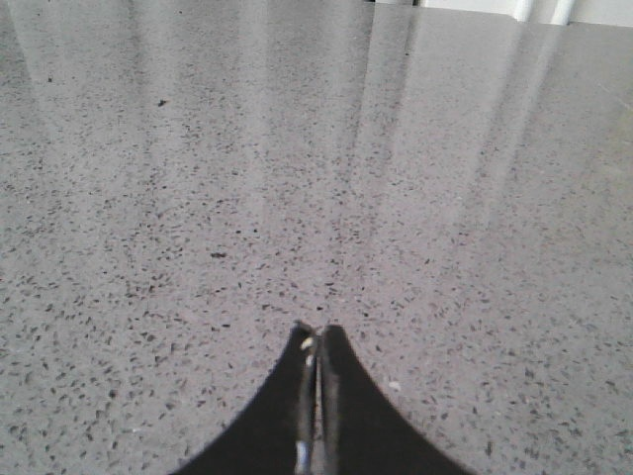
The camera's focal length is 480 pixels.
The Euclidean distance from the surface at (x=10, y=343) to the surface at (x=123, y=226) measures 2.6in.
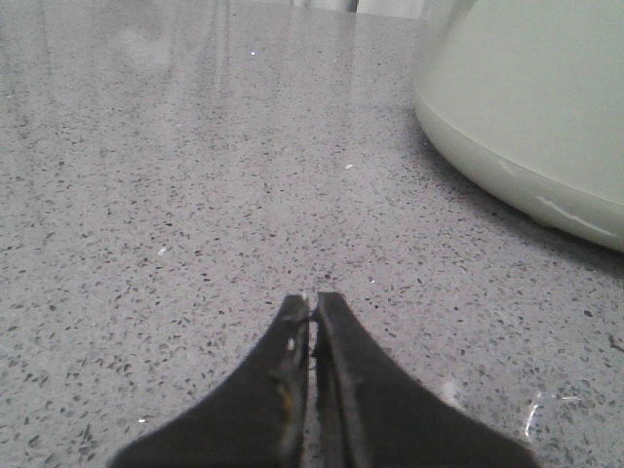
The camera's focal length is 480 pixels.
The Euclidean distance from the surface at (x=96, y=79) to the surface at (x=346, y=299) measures 10.4in.
